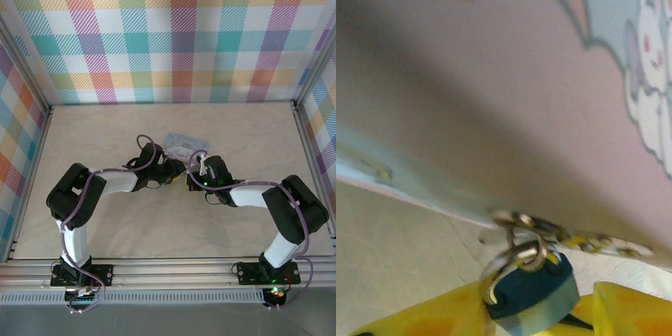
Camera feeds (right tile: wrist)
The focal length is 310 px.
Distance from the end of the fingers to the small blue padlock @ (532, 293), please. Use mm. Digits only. 8
